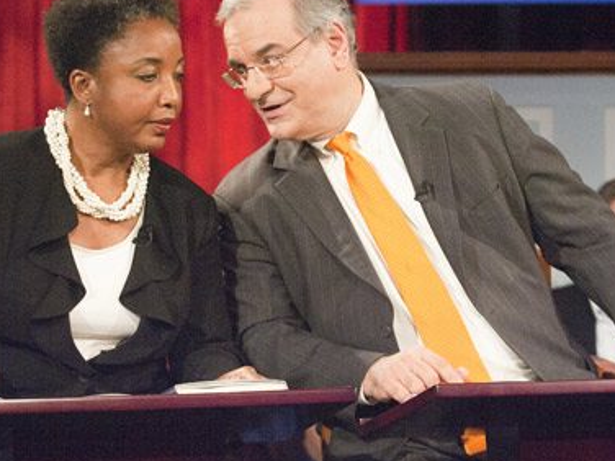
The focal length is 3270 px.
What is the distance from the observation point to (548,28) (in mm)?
10939

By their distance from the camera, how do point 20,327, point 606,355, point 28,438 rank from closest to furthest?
point 28,438, point 20,327, point 606,355

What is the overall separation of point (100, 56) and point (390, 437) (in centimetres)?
109

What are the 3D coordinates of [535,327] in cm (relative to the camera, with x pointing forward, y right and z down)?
(584, 41, 17)

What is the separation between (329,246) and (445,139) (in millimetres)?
338

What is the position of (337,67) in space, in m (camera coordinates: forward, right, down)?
(6.17, 0.06, -0.31)

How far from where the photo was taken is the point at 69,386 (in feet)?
18.7

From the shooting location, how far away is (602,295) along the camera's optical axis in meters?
5.85

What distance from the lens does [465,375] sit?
5.31 metres

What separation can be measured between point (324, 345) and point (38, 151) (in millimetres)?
707

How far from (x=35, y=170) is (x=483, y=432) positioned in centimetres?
125

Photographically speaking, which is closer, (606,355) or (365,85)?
(365,85)

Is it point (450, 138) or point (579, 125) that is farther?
point (579, 125)

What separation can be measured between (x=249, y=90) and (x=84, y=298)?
580 millimetres

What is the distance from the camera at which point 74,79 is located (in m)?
6.00

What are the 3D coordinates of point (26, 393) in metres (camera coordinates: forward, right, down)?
(5.69, -0.49, 0.28)

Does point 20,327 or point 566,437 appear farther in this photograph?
point 20,327

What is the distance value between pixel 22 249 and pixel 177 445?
1.17m

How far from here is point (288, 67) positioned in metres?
6.10

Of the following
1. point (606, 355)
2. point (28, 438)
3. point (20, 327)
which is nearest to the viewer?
point (28, 438)

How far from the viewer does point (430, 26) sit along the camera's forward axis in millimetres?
10828

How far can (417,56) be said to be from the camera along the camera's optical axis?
9264 millimetres

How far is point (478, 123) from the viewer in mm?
6137
